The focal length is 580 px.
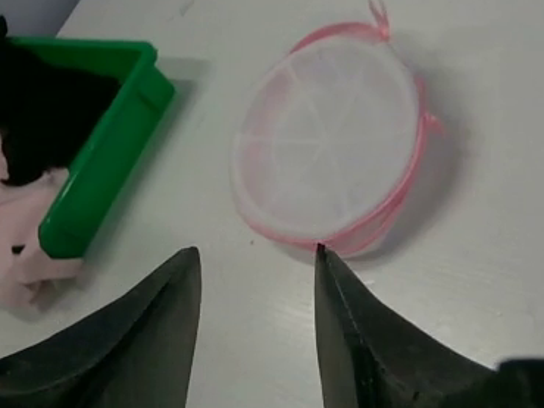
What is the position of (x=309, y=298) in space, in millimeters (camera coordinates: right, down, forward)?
(27, 67, 414)

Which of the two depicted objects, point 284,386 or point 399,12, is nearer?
point 284,386

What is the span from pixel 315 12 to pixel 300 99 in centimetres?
14.6

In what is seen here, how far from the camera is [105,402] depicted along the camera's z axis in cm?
7.2

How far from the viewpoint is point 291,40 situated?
553mm

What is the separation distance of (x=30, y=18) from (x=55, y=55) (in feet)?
0.622

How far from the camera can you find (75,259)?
541 millimetres

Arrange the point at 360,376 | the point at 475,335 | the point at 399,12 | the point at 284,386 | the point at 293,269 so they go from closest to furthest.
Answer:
the point at 360,376 < the point at 475,335 < the point at 284,386 < the point at 293,269 < the point at 399,12

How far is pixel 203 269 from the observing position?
47.7cm

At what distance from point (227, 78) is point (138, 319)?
50.3cm

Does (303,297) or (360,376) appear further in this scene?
(303,297)

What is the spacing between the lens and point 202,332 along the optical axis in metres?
0.448

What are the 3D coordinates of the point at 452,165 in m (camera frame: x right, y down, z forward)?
(0.126, -0.027, 0.403)

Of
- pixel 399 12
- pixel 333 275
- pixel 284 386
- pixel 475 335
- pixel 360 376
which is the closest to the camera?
pixel 360 376

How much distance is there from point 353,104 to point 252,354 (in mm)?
196

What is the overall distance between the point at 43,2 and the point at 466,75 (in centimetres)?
66.9

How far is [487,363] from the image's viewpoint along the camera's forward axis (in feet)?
1.094

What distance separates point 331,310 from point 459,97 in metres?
0.357

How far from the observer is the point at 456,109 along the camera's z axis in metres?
0.423

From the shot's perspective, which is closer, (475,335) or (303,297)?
(475,335)

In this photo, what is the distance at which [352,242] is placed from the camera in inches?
15.62

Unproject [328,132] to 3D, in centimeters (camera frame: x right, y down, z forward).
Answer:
(4.2, -5.4, 43.3)

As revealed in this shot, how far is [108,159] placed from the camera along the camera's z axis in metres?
0.552
